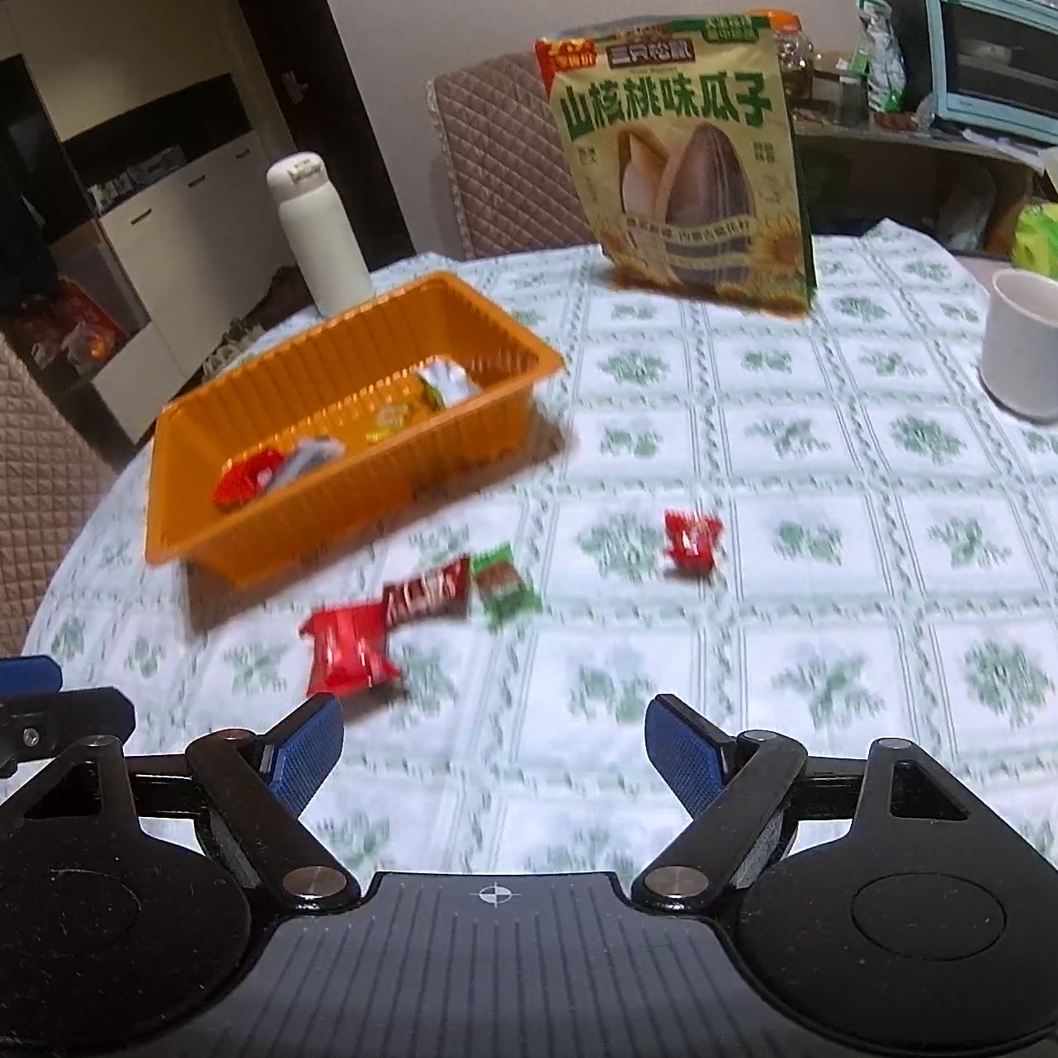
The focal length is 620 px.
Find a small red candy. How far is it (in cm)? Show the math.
Location: (692, 543)
Opposite edges: (666, 539), (718, 548)
Size in the image = sqrt((718 - 666)^2 + (548 - 539)^2) = 53 px
True size ≈ 2.7 cm
Distance = focal length * true size / size in the image = 620 * 2.7 / 53 = 31.6 cm
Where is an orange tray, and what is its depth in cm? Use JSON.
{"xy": [332, 522], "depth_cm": 37.3}
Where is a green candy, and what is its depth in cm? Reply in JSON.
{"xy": [505, 588], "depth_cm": 30.8}
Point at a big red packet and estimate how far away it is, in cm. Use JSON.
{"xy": [348, 650], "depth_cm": 28.7}
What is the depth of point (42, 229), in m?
1.612
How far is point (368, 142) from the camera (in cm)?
250.2
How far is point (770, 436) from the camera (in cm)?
35.1
